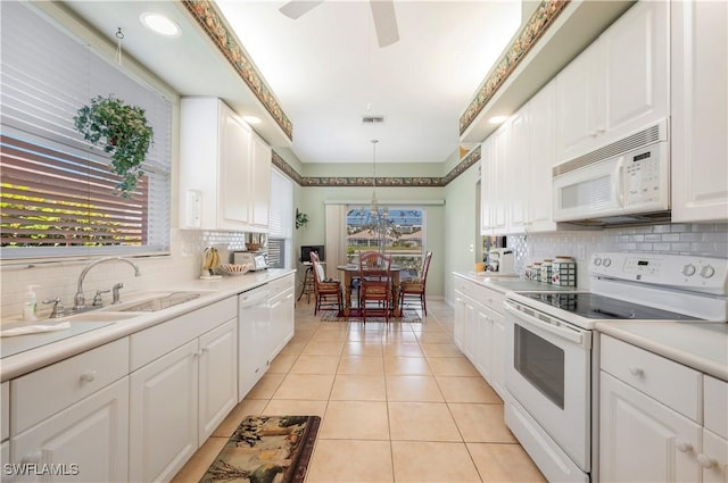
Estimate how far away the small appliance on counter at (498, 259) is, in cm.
328.1
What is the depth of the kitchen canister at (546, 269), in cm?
252.7
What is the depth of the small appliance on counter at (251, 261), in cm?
317.8
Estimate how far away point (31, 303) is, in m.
1.311
